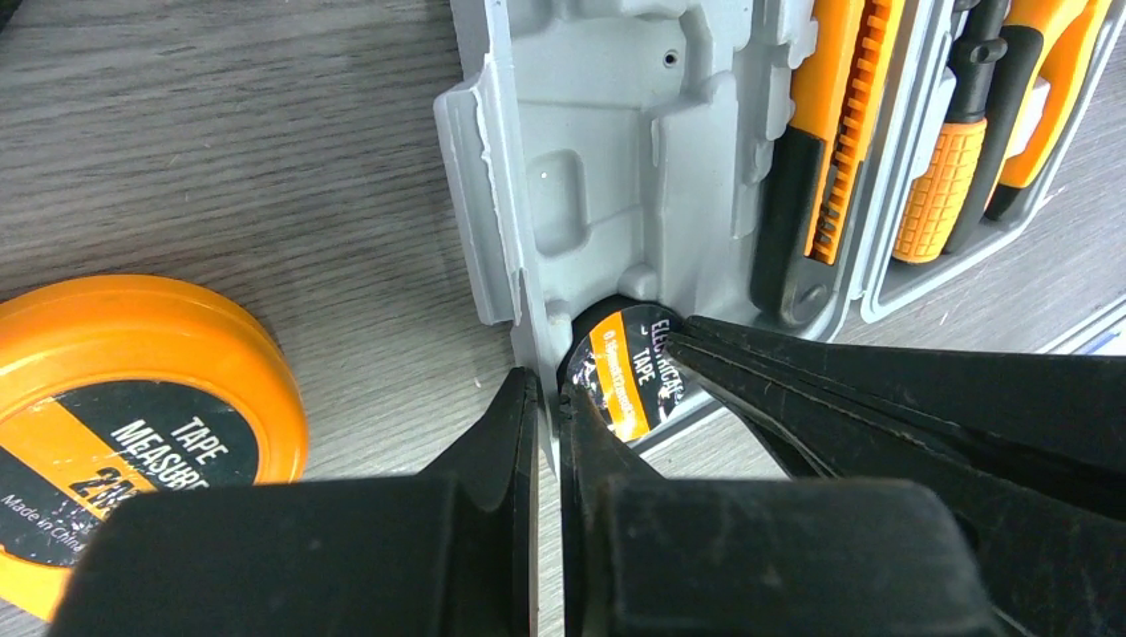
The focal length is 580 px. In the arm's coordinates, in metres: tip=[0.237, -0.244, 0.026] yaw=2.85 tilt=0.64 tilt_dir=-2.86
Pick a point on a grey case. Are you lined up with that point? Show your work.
Grey case: at (624, 145)
Where the gripper would land if lowered straight down: (519, 358)
Error right in the picture ≈ 0.024 m
Error up in the picture ≈ 0.059 m
Picture right, in the arm's axes = (cos(yaw), sin(yaw)) = (cos(2.85), sin(2.85)) = (-0.958, 0.287)
Picture up, in the arm's axes = (-sin(yaw), cos(yaw)) = (-0.287, -0.958)
Move = error right × picture right + error up × picture up = 0.024 × (-0.958, 0.287) + 0.059 × (-0.287, -0.958) = (-0.040, -0.050) m
Goal = tip + move = (0.237, -0.244) + (-0.040, -0.050) = (0.197, -0.294) m
Distance to move = √((-0.040)² + (-0.050)²) = 0.064 m
Lined up (within 0.02 m)? 0.064 ≥ 0.02, so no
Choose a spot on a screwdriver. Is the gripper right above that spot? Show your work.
Screwdriver: at (946, 179)
Where the gripper would land if lowered straight down: (519, 358)
Error right in the picture ≈ 0.155 m
Error up in the picture ≈ 0.034 m
Picture right, in the arm's axes = (cos(yaw), sin(yaw)) = (cos(2.85), sin(2.85)) = (-0.958, 0.287)
Picture up, in the arm's axes = (-sin(yaw), cos(yaw)) = (-0.287, -0.958)
Move = error right × picture right + error up × picture up = 0.155 × (-0.958, 0.287) + 0.034 × (-0.287, -0.958) = (-0.158, 0.012) m
Goal = tip + move = (0.237, -0.244) + (-0.158, 0.012) = (0.079, -0.232) m
Distance to move = √((-0.158)² + 0.012²) = 0.158 m
Lined up (within 0.02 m)? 0.158 ≥ 0.02, so no
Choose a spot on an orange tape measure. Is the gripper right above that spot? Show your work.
Orange tape measure: at (128, 398)
Where the gripper would land if lowered straight down: (519, 358)
Error right in the picture ≈ -0.081 m
Error up in the picture ≈ 0.034 m (measured in the arm's xy plane; from this camera angle, the point appears below the landing spot)
Picture right, in the arm's axes = (cos(yaw), sin(yaw)) = (cos(2.85), sin(2.85)) = (-0.958, 0.287)
Picture up, in the arm's axes = (-sin(yaw), cos(yaw)) = (-0.287, -0.958)
Move = error right × picture right + error up × picture up = -0.081 × (-0.958, 0.287) + 0.034 × (-0.287, -0.958) = (0.068, -0.056) m
Goal = tip + move = (0.237, -0.244) + (0.068, -0.056) = (0.305, -0.300) m
Distance to move = √(0.068² + (-0.056)²) = 0.088 m
Lined up (within 0.02 m)? 0.088 ≥ 0.02, so no
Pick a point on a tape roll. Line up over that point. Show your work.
Tape roll: at (622, 376)
Where the gripper would land if lowered straight down: (519, 358)
Error right in the picture ≈ 0.020 m
Error up in the picture ≈ 0.000 m
Picture right, in the arm's axes = (cos(yaw), sin(yaw)) = (cos(2.85), sin(2.85)) = (-0.958, 0.287)
Picture up, in the arm's axes = (-sin(yaw), cos(yaw)) = (-0.287, -0.958)
Move = error right × picture right + error up × picture up = 0.020 × (-0.958, 0.287) + 0.000 × (-0.287, -0.958) = (-0.019, 0.006) m
Goal = tip + move = (0.237, -0.244) + (-0.019, 0.006) = (0.218, -0.238) m
Distance to move = √((-0.019)² + 0.006²) = 0.01992 m
Lined up before the move (within 0.02 m)? 0.01992 < 0.02, so yes
